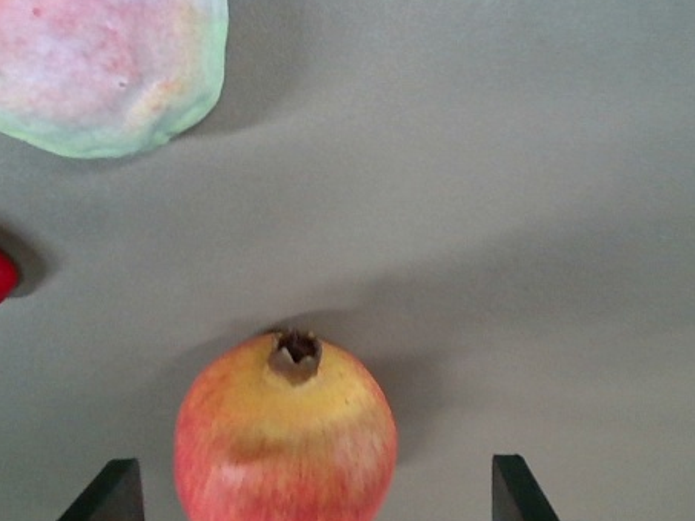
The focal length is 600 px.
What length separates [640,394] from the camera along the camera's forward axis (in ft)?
0.809

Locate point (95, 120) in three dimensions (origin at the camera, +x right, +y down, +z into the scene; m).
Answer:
(-0.061, -0.034, 0.144)

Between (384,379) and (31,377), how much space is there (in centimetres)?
13.9

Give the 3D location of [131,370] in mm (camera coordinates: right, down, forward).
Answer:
(-85, 43, 234)

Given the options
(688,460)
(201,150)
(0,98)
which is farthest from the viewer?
(688,460)

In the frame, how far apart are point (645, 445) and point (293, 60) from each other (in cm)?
21.7

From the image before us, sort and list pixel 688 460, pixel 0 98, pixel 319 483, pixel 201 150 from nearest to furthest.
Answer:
1. pixel 0 98
2. pixel 319 483
3. pixel 201 150
4. pixel 688 460

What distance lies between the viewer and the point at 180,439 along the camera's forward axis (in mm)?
192

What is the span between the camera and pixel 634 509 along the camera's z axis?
269 millimetres

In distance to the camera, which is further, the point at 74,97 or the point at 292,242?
the point at 292,242

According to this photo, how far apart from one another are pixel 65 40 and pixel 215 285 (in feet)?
0.358

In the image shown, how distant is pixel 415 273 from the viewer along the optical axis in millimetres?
224

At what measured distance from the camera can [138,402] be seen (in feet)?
0.786

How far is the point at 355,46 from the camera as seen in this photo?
0.636 ft

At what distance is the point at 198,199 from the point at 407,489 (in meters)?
0.153

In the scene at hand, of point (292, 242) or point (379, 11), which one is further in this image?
point (292, 242)

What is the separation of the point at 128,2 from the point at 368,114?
3.53 inches

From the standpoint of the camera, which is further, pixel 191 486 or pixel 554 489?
pixel 554 489

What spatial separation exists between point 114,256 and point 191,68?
0.093m

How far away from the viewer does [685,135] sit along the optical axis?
0.208 m

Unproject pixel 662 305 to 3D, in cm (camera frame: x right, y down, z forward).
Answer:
(12.4, 1.8, 23.2)

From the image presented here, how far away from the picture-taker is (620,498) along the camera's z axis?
26.6 centimetres

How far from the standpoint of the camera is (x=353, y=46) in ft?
0.636
